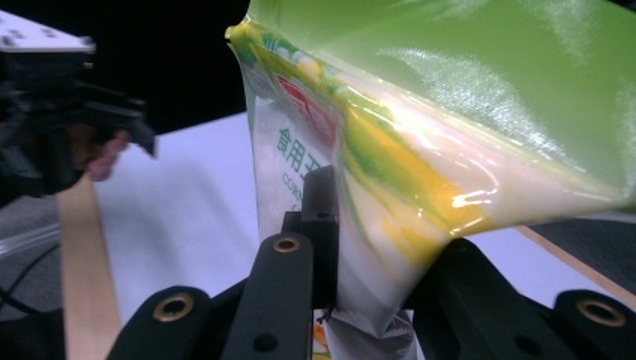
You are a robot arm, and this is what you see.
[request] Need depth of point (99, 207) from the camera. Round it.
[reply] 20 inches
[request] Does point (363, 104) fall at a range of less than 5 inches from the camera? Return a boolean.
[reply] true
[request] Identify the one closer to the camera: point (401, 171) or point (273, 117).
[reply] point (401, 171)
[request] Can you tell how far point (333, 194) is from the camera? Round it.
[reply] 4 inches
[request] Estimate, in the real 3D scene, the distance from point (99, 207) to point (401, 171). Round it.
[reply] 23 inches
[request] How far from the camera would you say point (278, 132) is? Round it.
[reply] 6 inches
